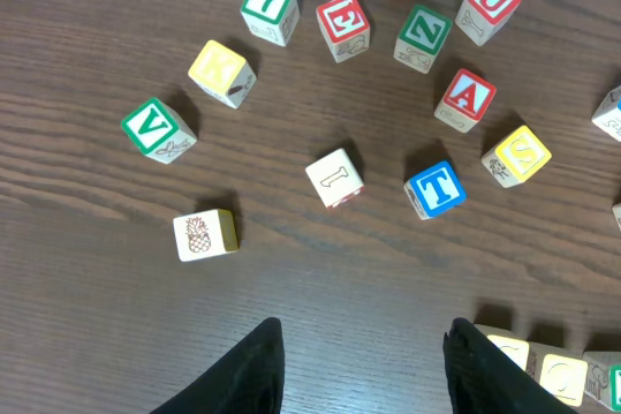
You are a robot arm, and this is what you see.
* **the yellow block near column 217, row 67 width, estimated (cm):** 3
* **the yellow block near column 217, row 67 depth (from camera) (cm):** 26
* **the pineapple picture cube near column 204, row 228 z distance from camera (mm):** 247
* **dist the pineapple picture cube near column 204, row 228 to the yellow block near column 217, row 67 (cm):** 11
